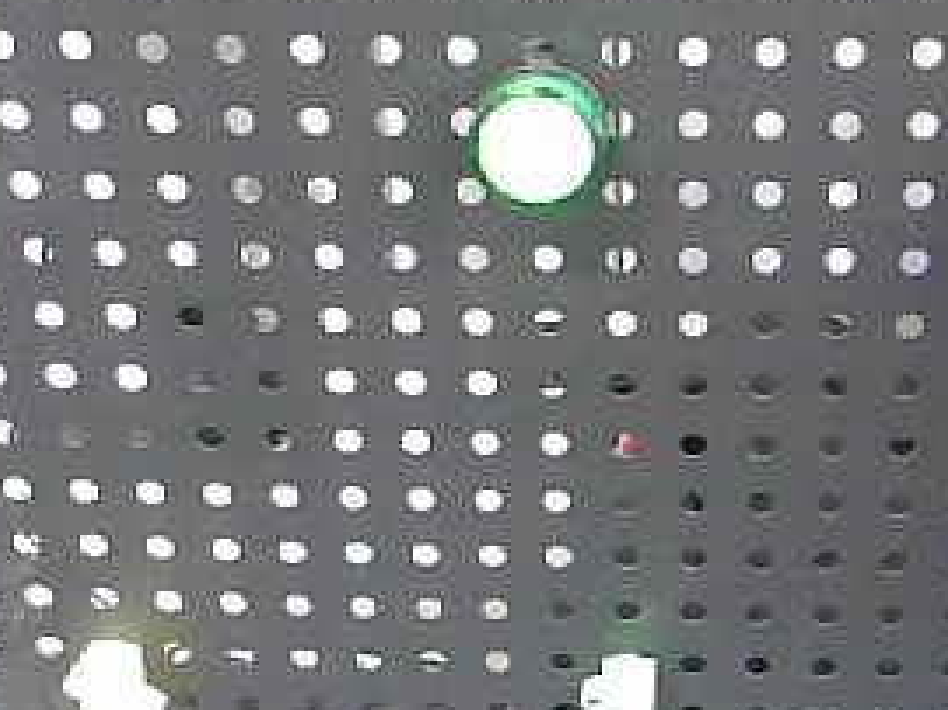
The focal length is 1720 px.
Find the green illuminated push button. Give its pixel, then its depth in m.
(540, 138), 0.346 m
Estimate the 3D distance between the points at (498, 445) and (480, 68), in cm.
9.1
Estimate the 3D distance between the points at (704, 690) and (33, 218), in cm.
19.2
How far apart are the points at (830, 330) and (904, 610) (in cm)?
7.7
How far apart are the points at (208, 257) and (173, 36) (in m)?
0.05
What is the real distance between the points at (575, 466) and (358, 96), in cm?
9.9
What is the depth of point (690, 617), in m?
0.41
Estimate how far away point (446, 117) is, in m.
0.36
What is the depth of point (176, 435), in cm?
39.4
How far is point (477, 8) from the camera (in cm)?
34.7
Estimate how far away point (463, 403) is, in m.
0.39
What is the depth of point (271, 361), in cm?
38.4
